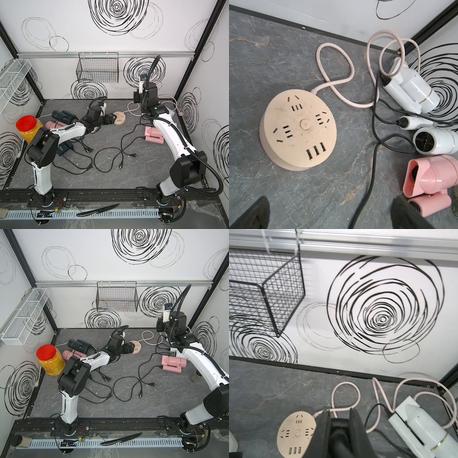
**From the fingertips, how far forward (along the gripper axis) is the pink blow dryer at (432, 175), in millimeters?**
150

**How far to the side of the end effector does the pink blow dryer at (432, 175) lie, in millimeters? Use signs: + is right.**
192

